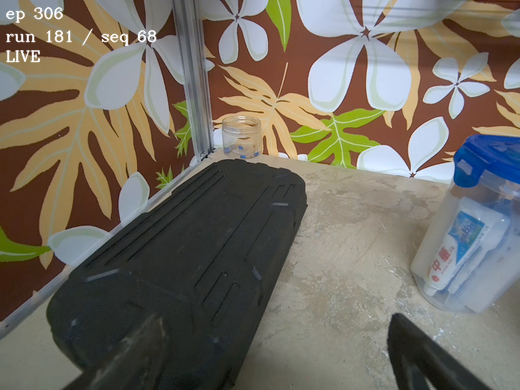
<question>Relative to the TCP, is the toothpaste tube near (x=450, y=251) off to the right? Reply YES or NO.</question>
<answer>YES</answer>
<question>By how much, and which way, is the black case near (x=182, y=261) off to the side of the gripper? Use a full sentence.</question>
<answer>The side-to-side move that centers the gripper on the black case near (x=182, y=261) is 0.072 m to the left.</answer>
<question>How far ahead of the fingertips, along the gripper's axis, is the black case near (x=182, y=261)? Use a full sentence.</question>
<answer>Along where the gripper points, the separation between its tips and the black case near (x=182, y=261) is 0.072 m.</answer>
